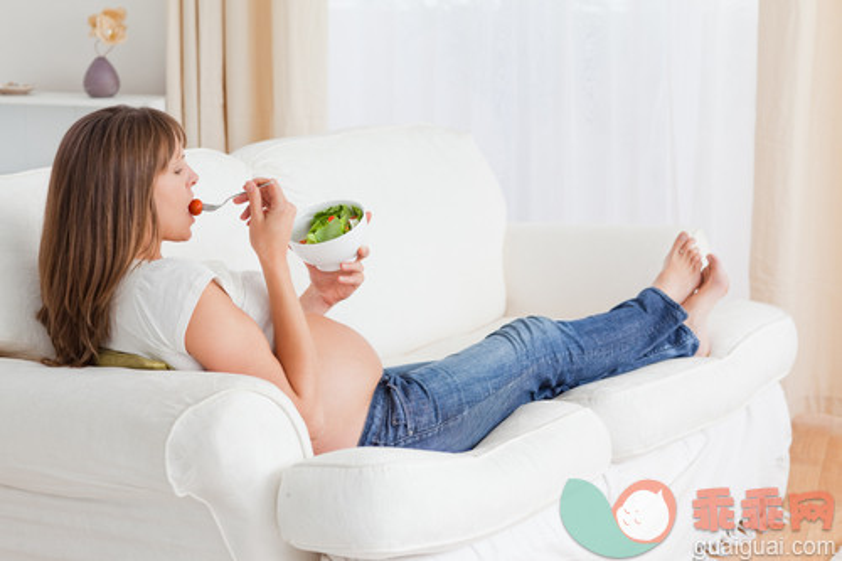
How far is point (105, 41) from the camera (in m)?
7.09
